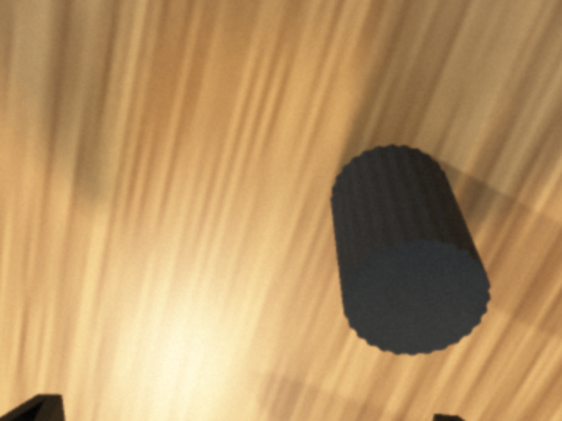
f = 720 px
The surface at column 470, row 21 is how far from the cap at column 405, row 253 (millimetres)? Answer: Between the cap at column 405, row 253 and the surface at column 470, row 21, the distance is 34 mm.
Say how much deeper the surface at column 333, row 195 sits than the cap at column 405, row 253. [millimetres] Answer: From the camera, the surface at column 333, row 195 is more distant than the cap at column 405, row 253 by 22 mm.
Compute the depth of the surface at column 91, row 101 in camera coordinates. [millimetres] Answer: From the lens, the surface at column 91, row 101 is about 104 mm away.
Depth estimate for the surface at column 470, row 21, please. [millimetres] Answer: The estimated depth of the surface at column 470, row 21 from the camera is 98 mm.
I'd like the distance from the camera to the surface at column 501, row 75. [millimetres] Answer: The camera sees the surface at column 501, row 75 at a depth of 102 mm.
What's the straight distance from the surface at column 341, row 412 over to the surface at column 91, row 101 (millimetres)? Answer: From the surface at column 341, row 412 to the surface at column 91, row 101 it is 74 mm.
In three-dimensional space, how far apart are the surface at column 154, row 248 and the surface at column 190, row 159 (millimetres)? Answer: Measured point to point, the surface at column 154, row 248 and the surface at column 190, row 159 are 18 mm apart.
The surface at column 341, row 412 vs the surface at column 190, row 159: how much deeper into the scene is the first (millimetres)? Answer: Along the depth axis, the surface at column 341, row 412 lies beyond the surface at column 190, row 159 by 27 mm.
